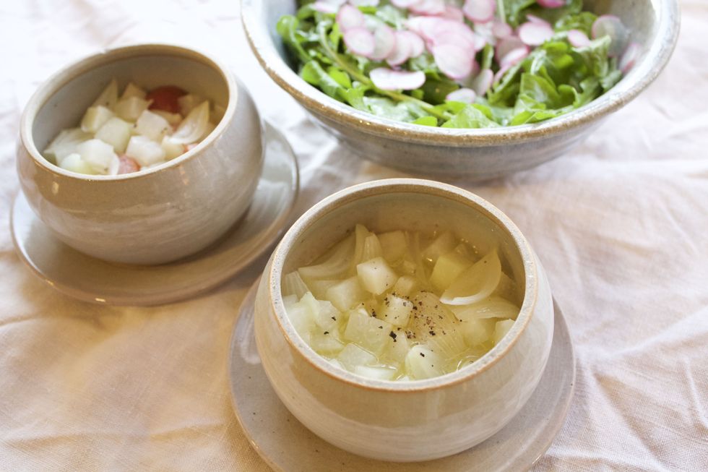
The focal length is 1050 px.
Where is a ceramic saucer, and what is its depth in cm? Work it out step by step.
Pixel: (327, 457)
Edges: (235, 408), (564, 420)
Apparent size = √((564 − 235)² + (420 − 408)²) = 329 px
True size ≈ 14.3 cm
Depth = focal length × true size ÷ apparent size = 1050 × 14.3 ÷ 329 = 45.6 cm
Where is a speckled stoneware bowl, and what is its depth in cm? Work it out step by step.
Pixel: (404, 402)
Edges: (402, 460), (409, 178)
Apparent size = √((409 − 402)² + (460 − 178)²) = 282 px
True size ≈ 11.4 cm
Depth = focal length × true size ÷ apparent size = 1050 × 11.4 ÷ 282 = 42.4 cm
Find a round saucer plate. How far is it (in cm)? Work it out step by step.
Pixel: (177, 272)
Edges: (42, 279), (290, 209)
Apparent size = √((290 − 42)² + (279 − 209)²) = 258 px
True size ≈ 13.3 cm
Depth = focal length × true size ÷ apparent size = 1050 × 13.3 ÷ 258 = 54.1 cm
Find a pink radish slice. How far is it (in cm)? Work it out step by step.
Pixel: (396, 79)
Edges: (368, 76), (425, 81)
Apparent size = √((425 − 368)² + (81 − 76)²) = 57 px
True size ≈ 3.3 cm
Depth = focal length × true size ÷ apparent size = 1050 × 3.3 ÷ 57 = 60.8 cm
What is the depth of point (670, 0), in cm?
58.1
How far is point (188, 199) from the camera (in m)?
0.509
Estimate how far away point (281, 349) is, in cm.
42.5
